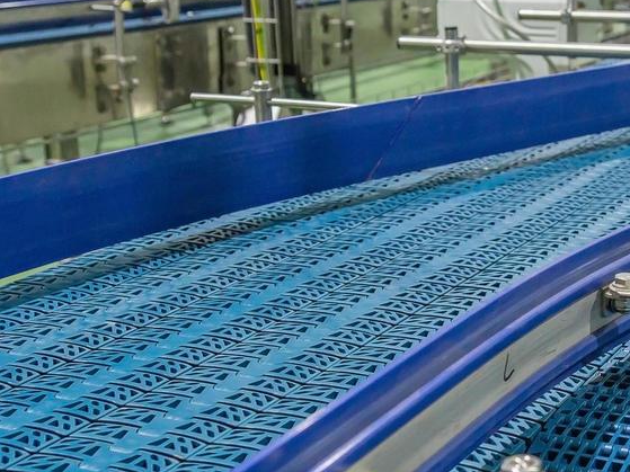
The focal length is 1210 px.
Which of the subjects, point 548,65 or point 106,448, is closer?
point 106,448

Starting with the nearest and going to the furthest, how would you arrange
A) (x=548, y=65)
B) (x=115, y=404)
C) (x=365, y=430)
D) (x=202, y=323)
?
1. (x=365, y=430)
2. (x=115, y=404)
3. (x=202, y=323)
4. (x=548, y=65)

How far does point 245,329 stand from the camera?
1302 mm

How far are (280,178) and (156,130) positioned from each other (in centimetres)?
477

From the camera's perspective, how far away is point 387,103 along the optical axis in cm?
196

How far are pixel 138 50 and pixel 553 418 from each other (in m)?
3.39

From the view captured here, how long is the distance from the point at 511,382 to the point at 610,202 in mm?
652

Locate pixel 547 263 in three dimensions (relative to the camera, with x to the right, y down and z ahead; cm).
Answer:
(26, 3, 132)

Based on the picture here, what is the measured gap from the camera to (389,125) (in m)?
1.96

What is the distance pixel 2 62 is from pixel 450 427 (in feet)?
10.3

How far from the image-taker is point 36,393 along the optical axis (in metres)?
1.16

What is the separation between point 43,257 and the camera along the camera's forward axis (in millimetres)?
1521

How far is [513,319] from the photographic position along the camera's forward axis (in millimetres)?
1190

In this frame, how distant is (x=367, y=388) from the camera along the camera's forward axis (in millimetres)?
952

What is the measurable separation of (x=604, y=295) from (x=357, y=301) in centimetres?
28

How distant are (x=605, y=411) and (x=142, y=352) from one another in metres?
0.47

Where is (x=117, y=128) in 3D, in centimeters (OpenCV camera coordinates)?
(-100, -54, 652)

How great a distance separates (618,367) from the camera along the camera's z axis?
130cm

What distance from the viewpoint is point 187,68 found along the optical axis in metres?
4.66

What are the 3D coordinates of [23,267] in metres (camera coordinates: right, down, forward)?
(-0.34, 0.04, 1.49)

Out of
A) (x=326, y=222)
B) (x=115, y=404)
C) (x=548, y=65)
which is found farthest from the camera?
(x=548, y=65)

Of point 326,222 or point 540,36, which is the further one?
point 540,36

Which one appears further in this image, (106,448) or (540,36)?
(540,36)
